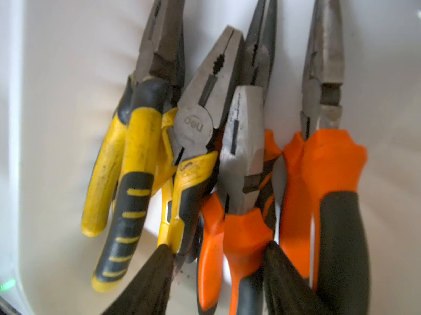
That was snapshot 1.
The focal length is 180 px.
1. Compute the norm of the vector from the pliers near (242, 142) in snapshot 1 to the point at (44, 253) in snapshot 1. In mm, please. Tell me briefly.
About 131 mm, straight-line.
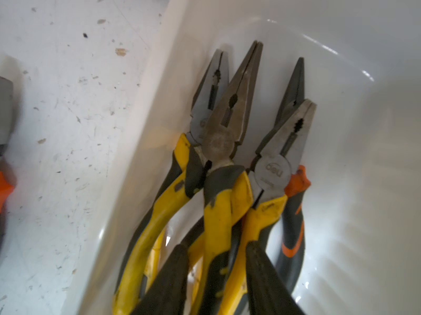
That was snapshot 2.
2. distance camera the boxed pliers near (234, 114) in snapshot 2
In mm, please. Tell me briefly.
108 mm from the camera.
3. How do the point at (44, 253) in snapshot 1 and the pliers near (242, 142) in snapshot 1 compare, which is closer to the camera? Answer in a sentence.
That would be the pliers near (242, 142) in snapshot 1.
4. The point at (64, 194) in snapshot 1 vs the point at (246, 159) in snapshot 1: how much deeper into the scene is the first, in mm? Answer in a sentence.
It's 35 mm farther away.
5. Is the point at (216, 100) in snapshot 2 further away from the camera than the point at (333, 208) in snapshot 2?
No
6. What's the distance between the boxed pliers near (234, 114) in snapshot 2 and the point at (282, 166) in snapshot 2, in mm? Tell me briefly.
Somewhere around 41 mm.
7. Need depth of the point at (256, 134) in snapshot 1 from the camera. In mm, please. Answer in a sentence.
That's 76 mm.
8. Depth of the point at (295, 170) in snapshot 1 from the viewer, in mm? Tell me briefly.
89 mm.
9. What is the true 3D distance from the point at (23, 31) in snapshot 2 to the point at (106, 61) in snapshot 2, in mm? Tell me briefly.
~52 mm
